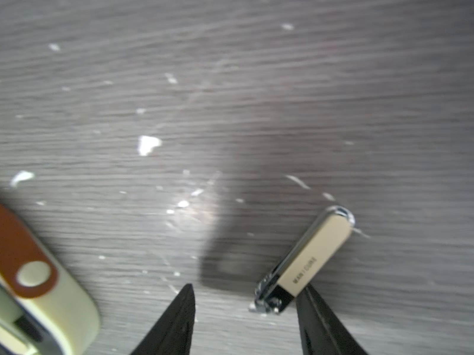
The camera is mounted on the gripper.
the small clipper at <328, 232> depth from viewpoint (inches): 3.2
the small clipper at <328, 232> in-plane TCP correction (inches; use signs: + is right and down): +1.2, -1.3
